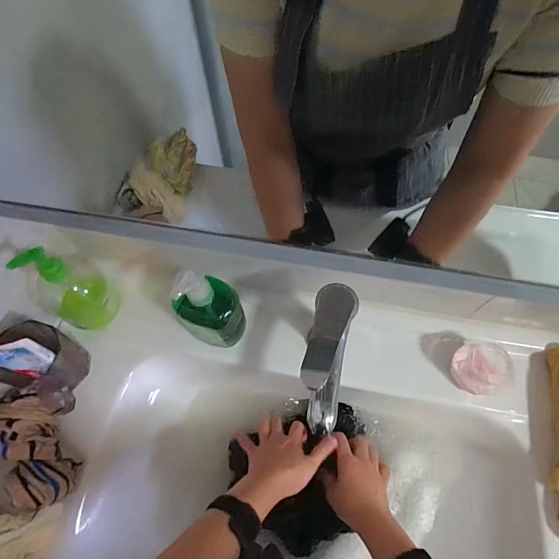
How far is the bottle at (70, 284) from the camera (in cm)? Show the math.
Opposite edges: (13, 257), (115, 318)
True span ≈ 15.8 cm
Apparent span = √((115 − 13)² + (318 − 257)²) = 119 px
Focal length ≈ 350 px
Distance = focal length × true span ÷ apparent span = 350 × 15.8 ÷ 119 = 46.5 cm
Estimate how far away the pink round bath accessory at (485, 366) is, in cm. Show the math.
Opposite edges: (450, 369), (512, 369)
True span ≈ 8.4 cm
Apparent span = 512 − 450 = 62 px
Distance = focal length × true span ÷ apparent span = 350 × 8.4 ÷ 62 = 47.4 cm
